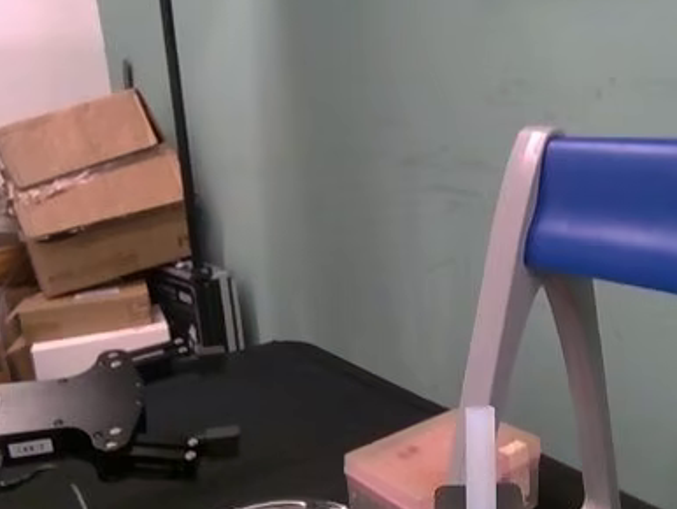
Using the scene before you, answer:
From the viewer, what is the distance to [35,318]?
173.8 cm

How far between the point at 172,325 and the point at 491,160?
3.909 ft

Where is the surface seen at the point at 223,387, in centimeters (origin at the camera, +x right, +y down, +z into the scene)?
(-12.1, 14.3, 76.8)

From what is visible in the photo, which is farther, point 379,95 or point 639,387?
point 379,95

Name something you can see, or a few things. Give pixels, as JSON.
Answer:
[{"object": "rod", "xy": [479, 480]}]

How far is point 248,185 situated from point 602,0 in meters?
1.074

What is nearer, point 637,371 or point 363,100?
point 637,371

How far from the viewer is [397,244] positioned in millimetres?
1176

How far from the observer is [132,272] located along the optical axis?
1.899 m

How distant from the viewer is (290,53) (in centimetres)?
137.5

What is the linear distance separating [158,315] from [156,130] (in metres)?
0.479

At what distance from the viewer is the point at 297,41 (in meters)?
1.345

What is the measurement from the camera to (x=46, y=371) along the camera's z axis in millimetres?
1690

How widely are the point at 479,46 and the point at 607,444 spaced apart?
25.31 inches

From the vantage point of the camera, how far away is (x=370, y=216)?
123.2 cm

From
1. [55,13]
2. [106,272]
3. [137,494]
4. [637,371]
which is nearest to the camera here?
[137,494]

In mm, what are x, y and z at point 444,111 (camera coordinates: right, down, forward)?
(157, -210, 1005)

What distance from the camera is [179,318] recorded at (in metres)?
1.840
